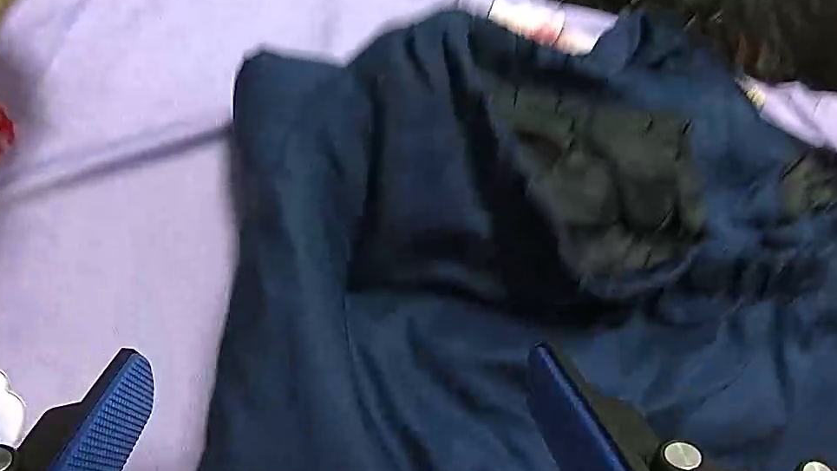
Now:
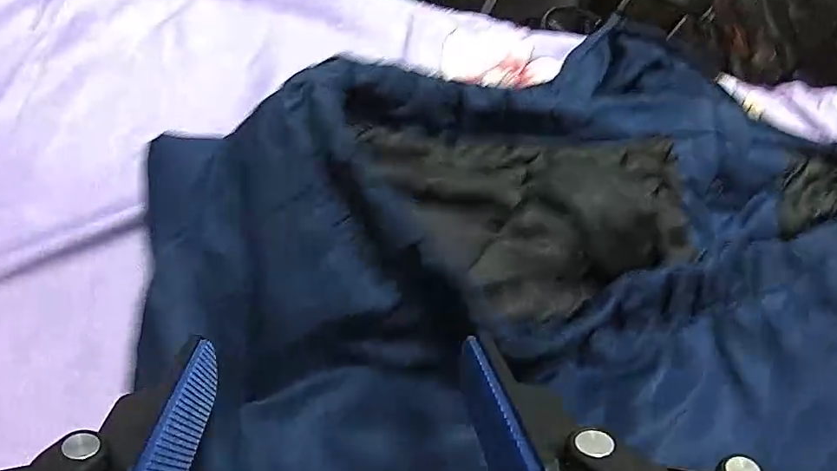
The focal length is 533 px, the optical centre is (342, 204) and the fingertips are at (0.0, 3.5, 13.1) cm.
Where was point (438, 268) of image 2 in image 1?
[534, 199]
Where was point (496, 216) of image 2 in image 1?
[550, 155]
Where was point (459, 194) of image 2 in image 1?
[527, 133]
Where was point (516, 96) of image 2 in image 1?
[571, 60]
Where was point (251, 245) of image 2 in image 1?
[374, 157]
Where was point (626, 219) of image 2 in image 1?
[651, 176]
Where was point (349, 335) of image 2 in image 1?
[442, 254]
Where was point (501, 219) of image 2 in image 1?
[553, 158]
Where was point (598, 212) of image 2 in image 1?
[630, 166]
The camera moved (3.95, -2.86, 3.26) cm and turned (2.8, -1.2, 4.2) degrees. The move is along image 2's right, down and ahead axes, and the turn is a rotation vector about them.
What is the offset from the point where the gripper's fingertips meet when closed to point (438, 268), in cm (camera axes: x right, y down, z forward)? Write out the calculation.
In image 1: (534, 199)
Lens distortion: too large to triangulate
Estimated depth ≈ 16.2 cm
Right of the camera = (x − centre x) × depth / focal length = (438 − 342) × 16.2 / 533 = 2.9 cm
Down from the camera = (y − centre y) × depth / focal length = (268 − 204) × 16.2 / 533 = 1.9 cm
From the fingertips = (right, down, depth) − fingertips = (2.9, 1.9, 16.2) − (0.0, 3.5, 13.1) = (2.9, -1.6, 3.1) cm
Between the fingers? no
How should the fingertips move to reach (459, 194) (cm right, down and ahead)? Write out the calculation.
In image 1: (527, 133)
Lens distortion: too large to triangulate
Estimated depth ≈ 19.8 cm
Right of the camera = (x − centre x) × depth / focal length = (459 − 342) × 19.8 / 533 = 4.3 cm
Down from the camera = (y − centre y) × depth / focal length = (194 − 204) × 19.8 / 533 = -0.4 cm
From the fingertips = (right, down, depth) − fingertips = (4.3, -0.4, 19.8) − (0.0, 3.5, 13.1) = (4.3, -3.9, 6.7) cm
Between the fingers? no
